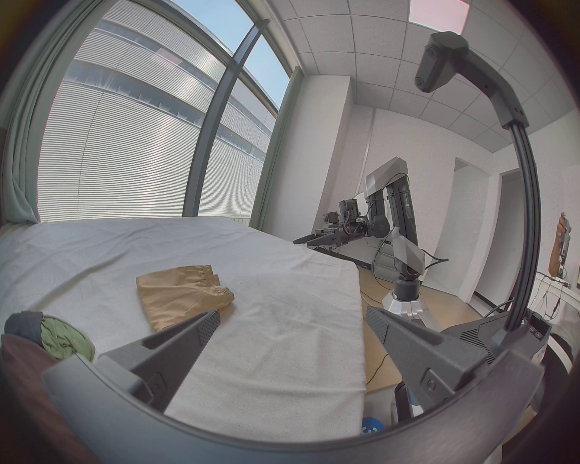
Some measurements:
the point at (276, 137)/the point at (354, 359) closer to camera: point at (354, 359)
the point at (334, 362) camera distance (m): 0.31
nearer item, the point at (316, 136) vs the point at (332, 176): point at (316, 136)
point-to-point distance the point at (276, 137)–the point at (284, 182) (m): 0.65
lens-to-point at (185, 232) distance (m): 0.88
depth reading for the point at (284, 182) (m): 2.15
